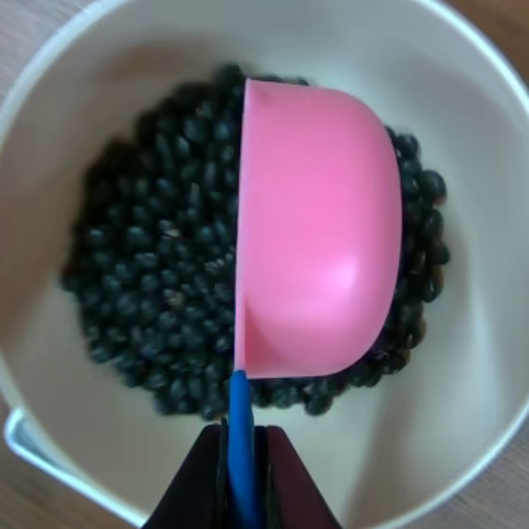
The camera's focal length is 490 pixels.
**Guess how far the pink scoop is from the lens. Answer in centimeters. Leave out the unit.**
10.7

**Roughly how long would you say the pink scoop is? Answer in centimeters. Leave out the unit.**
7.0

